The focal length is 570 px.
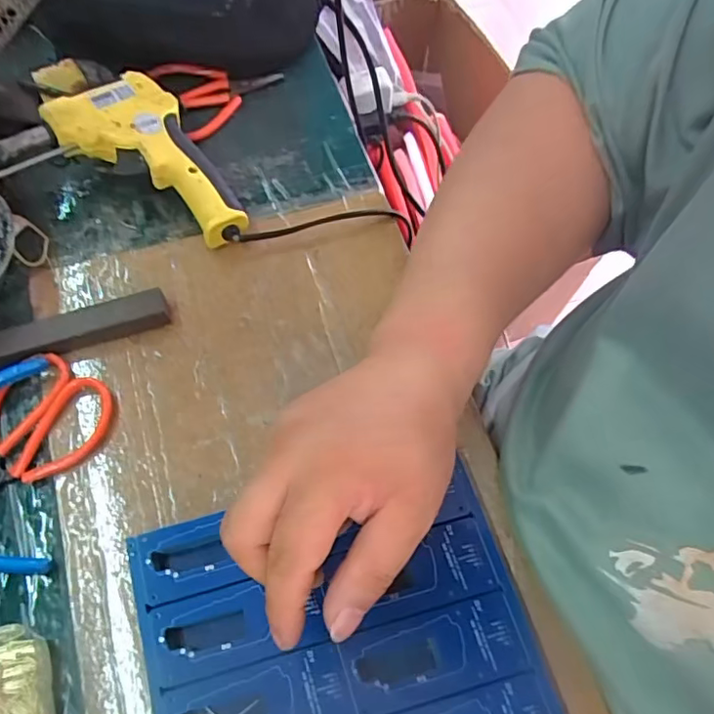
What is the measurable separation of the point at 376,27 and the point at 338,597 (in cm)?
62.2

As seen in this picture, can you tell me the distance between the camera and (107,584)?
11.53 inches

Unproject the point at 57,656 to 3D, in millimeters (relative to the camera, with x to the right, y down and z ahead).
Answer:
(-164, 163, 277)

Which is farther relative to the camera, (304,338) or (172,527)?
(304,338)

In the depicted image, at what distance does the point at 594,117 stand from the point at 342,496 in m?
0.23

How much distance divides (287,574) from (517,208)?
0.722 ft

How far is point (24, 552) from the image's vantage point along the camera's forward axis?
0.30m

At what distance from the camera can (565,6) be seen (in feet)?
8.14

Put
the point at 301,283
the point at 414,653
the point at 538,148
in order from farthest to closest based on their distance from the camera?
the point at 301,283
the point at 538,148
the point at 414,653

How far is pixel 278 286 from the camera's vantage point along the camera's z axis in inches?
15.70

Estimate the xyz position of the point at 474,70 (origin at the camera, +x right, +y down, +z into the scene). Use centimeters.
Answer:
(19.5, -48.2, 107.7)

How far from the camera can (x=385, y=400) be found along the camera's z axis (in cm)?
24.5

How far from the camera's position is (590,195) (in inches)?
13.39

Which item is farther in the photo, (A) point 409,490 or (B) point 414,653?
(B) point 414,653

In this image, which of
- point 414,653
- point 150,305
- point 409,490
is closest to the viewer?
point 409,490

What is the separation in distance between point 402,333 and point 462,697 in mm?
183

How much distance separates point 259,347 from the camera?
14.60 inches

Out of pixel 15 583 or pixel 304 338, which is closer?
pixel 15 583

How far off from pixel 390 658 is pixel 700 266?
0.23 m

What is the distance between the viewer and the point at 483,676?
26.8 centimetres

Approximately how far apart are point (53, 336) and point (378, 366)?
0.730 feet

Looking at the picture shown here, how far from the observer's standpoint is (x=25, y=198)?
16.62 inches

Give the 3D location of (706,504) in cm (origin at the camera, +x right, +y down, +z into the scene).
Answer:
(15.5, 6.8, 25.8)
